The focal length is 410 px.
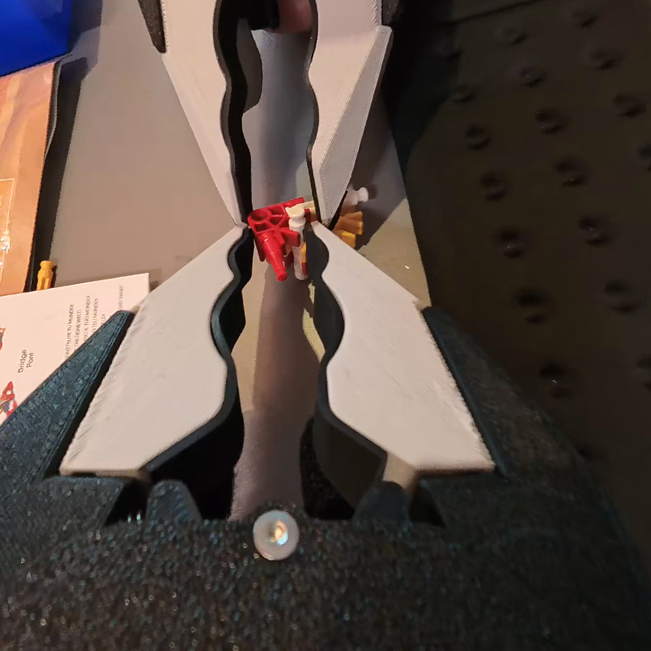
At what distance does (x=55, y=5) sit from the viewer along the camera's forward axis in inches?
7.52

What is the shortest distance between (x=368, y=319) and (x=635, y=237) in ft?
0.315

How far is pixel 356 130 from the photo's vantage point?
12.7 centimetres

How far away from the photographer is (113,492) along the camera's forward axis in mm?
60

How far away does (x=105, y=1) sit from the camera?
23.1 cm

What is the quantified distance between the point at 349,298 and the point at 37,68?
24.0cm

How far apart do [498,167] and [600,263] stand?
0.044 meters

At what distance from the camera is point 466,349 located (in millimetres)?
88

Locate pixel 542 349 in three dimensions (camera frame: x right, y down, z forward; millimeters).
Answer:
(62, 5, 130)

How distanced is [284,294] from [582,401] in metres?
0.103

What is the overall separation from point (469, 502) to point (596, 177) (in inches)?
4.87

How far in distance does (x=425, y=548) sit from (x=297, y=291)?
0.397 ft

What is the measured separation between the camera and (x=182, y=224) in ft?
0.600

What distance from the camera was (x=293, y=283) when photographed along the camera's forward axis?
168 millimetres

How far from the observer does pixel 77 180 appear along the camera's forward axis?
200 mm

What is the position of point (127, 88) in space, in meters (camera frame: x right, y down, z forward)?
(-0.115, -0.137, 0.209)

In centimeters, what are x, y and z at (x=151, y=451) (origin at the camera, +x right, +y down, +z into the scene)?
(-2.8, 1.9, 6.6)

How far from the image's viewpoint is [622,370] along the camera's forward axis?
0.126 m
